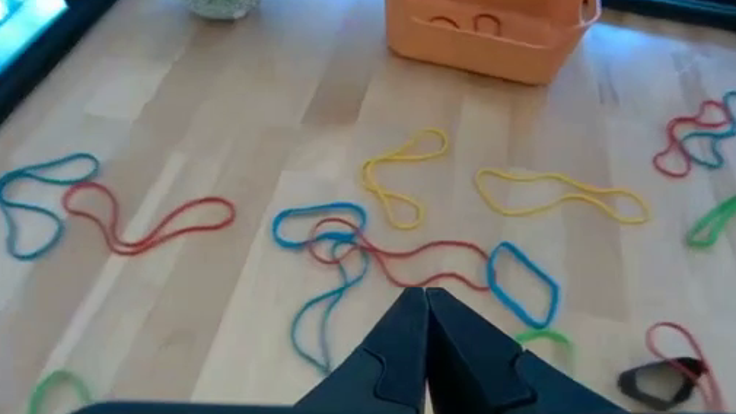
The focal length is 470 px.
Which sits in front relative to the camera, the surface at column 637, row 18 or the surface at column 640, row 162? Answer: surface at column 640, row 162
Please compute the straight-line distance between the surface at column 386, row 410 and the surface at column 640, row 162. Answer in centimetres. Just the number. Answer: 45.9
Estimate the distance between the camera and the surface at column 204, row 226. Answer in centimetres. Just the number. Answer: 35.4
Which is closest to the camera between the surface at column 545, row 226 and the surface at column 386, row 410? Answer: surface at column 386, row 410
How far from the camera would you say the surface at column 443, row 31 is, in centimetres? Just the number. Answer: 45.3
